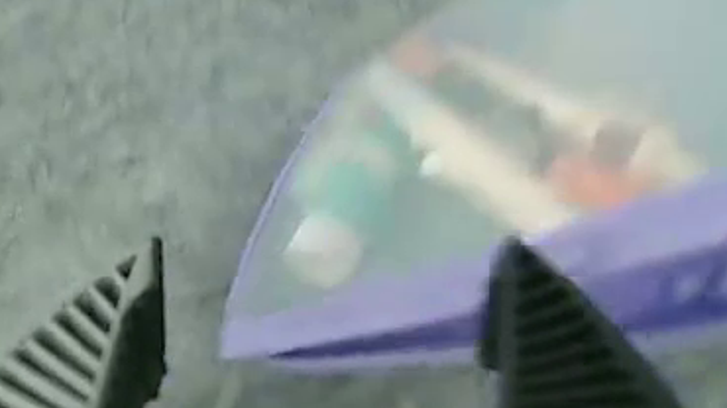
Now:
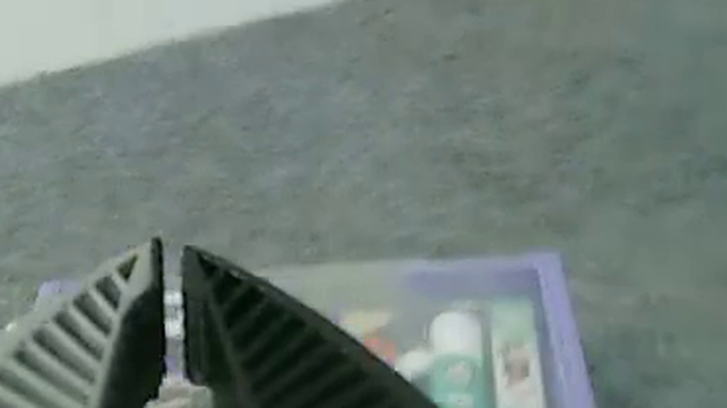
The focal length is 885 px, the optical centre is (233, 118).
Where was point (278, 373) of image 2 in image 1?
on the gripper
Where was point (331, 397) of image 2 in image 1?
on the gripper
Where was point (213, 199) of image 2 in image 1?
out of view
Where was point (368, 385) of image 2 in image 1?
on the gripper
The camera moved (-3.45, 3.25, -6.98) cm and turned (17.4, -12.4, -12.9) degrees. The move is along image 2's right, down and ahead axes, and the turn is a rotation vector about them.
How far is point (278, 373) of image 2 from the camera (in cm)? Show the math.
Same point in image 1: it moves with the camera, so can't triangulate
Depth by eye ≈ 10.2 cm
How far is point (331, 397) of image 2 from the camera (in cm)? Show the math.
Same point in image 1: it moves with the camera, so can't triangulate
Depth by eye ≈ 9.7 cm
